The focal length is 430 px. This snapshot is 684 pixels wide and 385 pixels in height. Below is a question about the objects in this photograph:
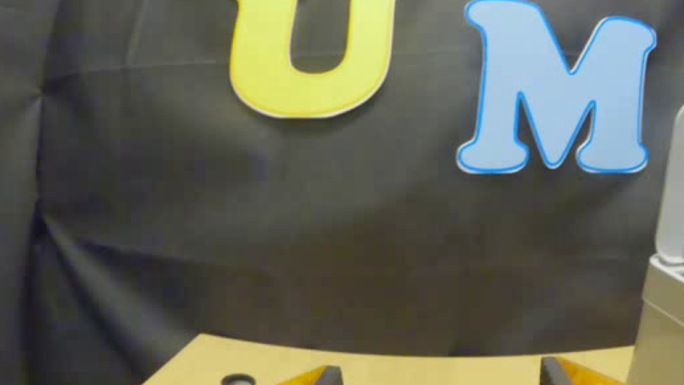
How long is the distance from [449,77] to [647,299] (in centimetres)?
53.1

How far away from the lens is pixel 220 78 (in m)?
0.774

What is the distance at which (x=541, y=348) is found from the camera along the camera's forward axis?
0.727 meters

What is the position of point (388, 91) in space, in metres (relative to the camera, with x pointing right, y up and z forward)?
(0.078, 0.203, 0.731)

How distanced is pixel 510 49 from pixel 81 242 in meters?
1.036

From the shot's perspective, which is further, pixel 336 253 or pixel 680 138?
pixel 336 253

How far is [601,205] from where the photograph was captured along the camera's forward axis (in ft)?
2.261

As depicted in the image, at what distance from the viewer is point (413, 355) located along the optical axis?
2.519 feet

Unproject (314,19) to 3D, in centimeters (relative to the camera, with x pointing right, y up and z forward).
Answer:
(-6.6, 36.9, 74.3)

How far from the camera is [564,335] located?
71.7cm

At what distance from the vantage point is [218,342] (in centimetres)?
81.2

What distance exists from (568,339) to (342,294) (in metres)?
0.466

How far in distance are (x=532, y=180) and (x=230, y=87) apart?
1.963ft

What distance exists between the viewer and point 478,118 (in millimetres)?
711

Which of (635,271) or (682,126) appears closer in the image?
(682,126)

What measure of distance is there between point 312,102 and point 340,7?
8.52 inches

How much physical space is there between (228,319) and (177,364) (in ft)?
0.517

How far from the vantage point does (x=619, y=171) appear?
0.680 m

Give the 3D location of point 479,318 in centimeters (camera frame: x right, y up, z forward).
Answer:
(25.2, -27.5, 74.2)

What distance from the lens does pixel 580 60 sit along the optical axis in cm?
67.8

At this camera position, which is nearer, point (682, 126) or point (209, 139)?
point (682, 126)
